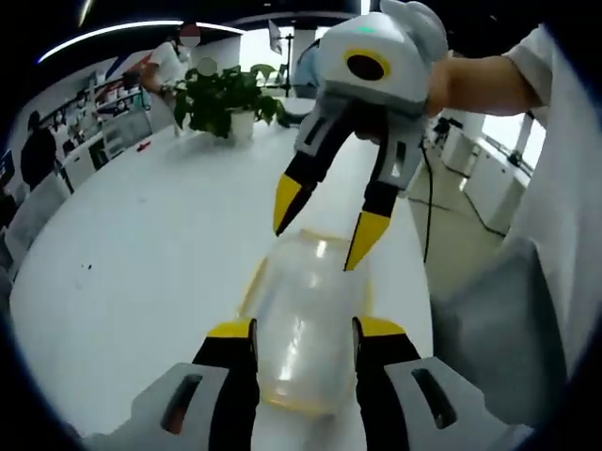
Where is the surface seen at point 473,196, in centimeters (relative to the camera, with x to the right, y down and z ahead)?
(237.1, -42.2, 205.5)

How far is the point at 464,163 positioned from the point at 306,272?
367.9 cm

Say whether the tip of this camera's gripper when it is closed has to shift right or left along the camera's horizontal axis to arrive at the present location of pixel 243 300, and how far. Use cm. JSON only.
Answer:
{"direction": "left", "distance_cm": 7.4}

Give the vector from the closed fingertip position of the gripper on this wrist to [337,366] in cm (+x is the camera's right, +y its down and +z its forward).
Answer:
(3.7, 10.5, 5.5)

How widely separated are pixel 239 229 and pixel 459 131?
140.88 inches

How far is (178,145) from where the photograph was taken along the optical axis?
60.0cm

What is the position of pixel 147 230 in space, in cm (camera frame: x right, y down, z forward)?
(-30.2, 0.8, 29.2)

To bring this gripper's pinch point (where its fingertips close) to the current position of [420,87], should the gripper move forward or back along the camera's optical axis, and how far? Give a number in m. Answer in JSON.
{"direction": "back", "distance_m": 0.041}

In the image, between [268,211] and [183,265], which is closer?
[183,265]

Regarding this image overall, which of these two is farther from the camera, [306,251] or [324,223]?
[324,223]

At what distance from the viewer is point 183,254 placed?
0.269 meters

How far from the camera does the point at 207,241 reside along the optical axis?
292 mm

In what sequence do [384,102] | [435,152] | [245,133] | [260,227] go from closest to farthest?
[384,102] < [260,227] < [245,133] < [435,152]

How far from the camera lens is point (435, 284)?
3.966 feet

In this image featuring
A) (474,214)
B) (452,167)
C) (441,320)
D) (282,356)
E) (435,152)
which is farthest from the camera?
(435,152)

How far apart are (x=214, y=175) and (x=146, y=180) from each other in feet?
0.745

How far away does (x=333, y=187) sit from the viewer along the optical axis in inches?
17.14

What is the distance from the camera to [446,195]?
2114 millimetres

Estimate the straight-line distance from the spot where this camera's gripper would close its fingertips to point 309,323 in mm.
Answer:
114

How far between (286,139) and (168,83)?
96.6cm

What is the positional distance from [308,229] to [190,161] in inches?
16.95

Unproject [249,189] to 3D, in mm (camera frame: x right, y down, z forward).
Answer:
(-118, -79, 404)

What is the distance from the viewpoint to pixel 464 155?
240.0cm

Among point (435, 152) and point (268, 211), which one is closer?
point (268, 211)

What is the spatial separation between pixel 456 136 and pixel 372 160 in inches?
121.25

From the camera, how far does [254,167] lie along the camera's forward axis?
1.562ft

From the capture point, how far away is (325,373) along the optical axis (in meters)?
0.173
